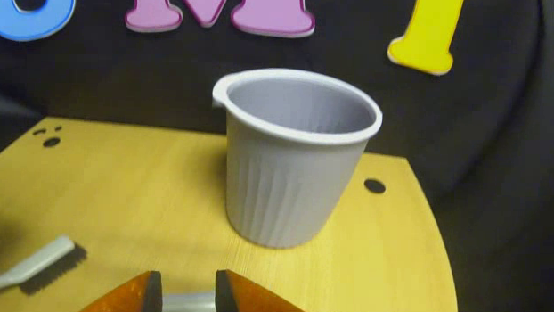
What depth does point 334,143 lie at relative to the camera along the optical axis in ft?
0.984

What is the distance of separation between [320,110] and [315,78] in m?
0.064

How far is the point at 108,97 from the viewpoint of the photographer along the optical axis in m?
0.565

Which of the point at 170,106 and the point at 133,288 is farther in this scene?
the point at 170,106

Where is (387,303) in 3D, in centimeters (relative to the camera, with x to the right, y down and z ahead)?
(20.0, 25.5, 37.7)

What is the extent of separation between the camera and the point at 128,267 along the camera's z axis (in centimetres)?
35.9

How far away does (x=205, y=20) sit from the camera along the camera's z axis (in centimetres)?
43.4

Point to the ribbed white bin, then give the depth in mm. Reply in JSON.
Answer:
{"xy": [290, 156], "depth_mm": 320}

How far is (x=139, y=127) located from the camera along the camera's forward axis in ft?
2.258

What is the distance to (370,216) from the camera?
21.21 inches

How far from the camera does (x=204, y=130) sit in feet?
2.185

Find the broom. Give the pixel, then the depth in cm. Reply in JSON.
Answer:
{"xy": [14, 270], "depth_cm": 23.3}

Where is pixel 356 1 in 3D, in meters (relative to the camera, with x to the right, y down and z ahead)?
(0.159, -0.286, 0.408)

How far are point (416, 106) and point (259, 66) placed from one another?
35.6 cm

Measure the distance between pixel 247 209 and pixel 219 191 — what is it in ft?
0.507

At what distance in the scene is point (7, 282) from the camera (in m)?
0.219

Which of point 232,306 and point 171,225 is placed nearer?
point 232,306

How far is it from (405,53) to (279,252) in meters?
0.462

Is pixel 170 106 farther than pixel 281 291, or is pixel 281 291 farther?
pixel 170 106
